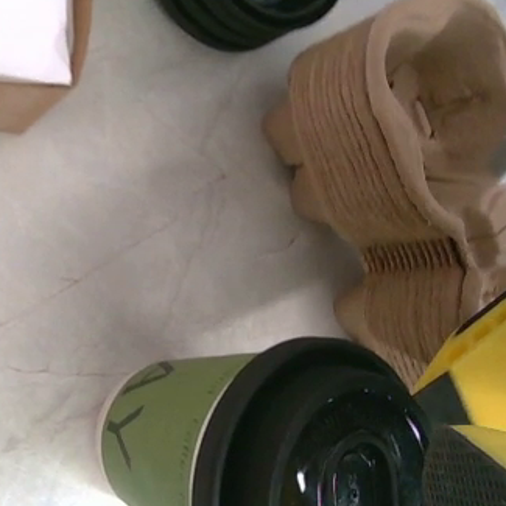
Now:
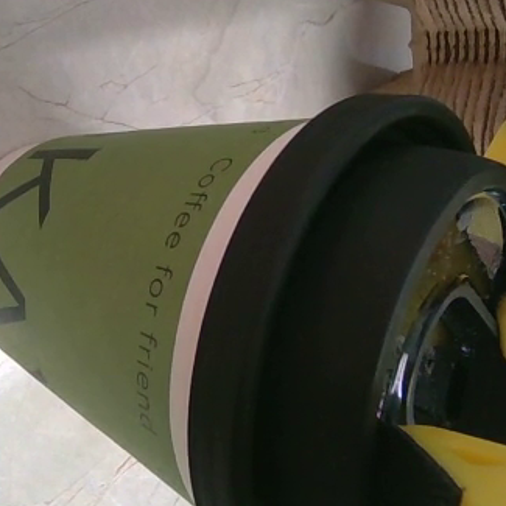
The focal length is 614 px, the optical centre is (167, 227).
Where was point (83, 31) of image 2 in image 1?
[54, 316]
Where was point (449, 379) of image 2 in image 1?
on the gripper
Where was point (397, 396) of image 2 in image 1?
on the gripper
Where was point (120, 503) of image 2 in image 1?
out of view
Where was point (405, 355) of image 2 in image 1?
on the gripper
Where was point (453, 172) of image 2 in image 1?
on the gripper
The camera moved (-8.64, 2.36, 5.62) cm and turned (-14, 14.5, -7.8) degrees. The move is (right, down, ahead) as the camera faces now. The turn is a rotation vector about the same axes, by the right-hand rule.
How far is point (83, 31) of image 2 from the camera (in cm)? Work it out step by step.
Match in image 1: (54, 316)
Lens distortion: small
With the camera's turn undone = (54, 316) rotated by (14, -14.5, 7.8) degrees = (-120, 137)
Parallax in x = -120 - 83 = -203 px
Pixels from centre = -120 - 167 = -287 px
Depth = (focal length * move right - pixels from centre * move ahead) / parallax = (614 * (-8.64) - (-287) * 5.62) / (-203) = (-5304.96 - (-1612.94)) / (-203) = -3692.02 / (-203) = 18.2 cm
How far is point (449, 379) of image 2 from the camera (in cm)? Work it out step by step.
Match in image 1: it moves with the camera, so can't triangulate
Depth: about 11.3 cm
